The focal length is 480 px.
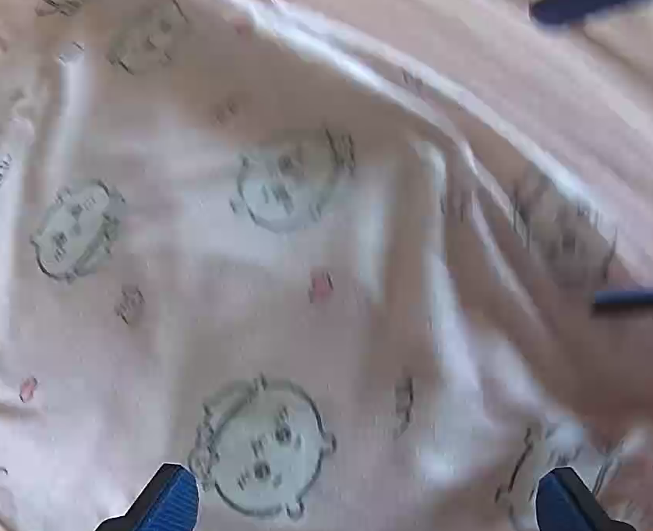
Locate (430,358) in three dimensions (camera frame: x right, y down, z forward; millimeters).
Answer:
(24, 21, 107)

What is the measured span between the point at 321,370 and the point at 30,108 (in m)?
0.14

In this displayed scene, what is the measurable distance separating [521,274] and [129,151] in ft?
0.38

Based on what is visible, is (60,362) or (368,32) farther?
(368,32)

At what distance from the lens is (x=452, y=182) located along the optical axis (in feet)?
0.40

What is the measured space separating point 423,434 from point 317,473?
0.03m

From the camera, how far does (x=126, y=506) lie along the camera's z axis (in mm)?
101

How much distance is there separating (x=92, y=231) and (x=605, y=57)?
18.6 centimetres

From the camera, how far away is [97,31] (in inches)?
6.08

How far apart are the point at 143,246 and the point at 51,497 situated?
0.07 metres

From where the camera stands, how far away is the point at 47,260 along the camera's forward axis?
0.12m

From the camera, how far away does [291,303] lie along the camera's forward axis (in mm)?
115

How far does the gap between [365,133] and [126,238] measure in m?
0.07

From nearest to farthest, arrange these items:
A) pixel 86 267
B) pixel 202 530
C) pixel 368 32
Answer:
pixel 202 530 → pixel 86 267 → pixel 368 32

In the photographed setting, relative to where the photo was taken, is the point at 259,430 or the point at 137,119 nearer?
the point at 259,430

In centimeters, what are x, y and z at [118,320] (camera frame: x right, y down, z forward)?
(-5.5, 1.3, 11.7)

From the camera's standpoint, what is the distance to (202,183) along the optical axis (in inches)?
5.01

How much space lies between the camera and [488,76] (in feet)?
0.47

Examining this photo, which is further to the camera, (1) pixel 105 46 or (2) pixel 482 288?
(1) pixel 105 46

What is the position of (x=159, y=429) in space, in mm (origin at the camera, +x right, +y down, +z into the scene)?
(-41, 38, 107)

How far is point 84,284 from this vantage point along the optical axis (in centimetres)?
12.1

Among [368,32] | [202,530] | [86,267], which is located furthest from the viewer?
[368,32]

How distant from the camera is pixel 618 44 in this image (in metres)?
0.15
